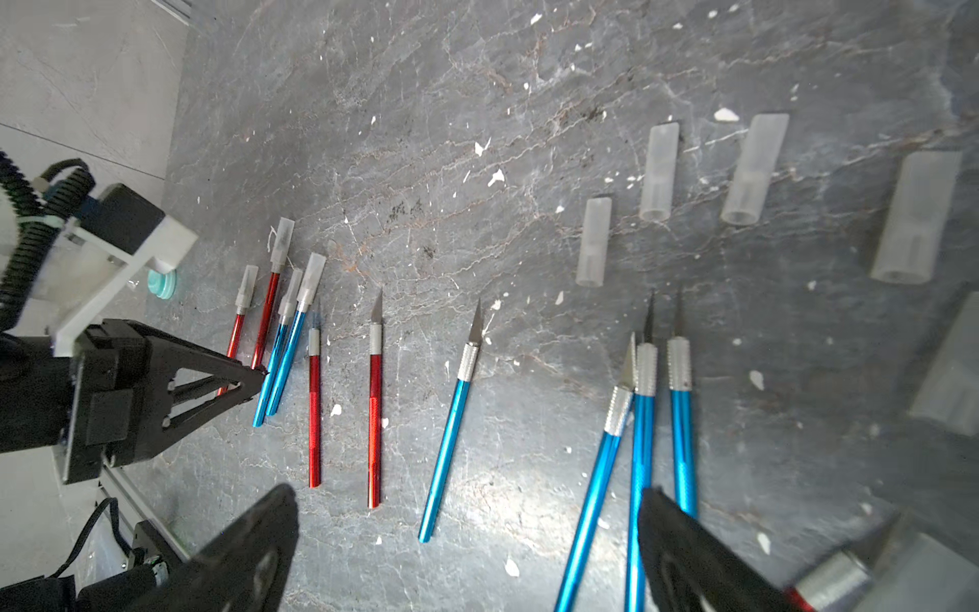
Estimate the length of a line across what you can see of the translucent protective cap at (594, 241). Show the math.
True span ≈ 4.2 cm
Endpoints: (588, 287), (600, 197)
Apparent span = √((600 - 588)² + (287 - 197)²) = 91 px
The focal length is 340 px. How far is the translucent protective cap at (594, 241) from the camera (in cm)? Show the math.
Distance = focal length · true span / apparent span = 340 · 4.2 / 91 = 15.7 cm
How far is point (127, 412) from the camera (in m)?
0.191
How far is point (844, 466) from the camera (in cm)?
12.1
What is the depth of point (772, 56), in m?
0.143
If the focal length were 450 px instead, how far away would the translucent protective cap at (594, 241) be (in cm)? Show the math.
Distance = focal length · true span / apparent span = 450 · 4.2 / 91 = 20.8 cm
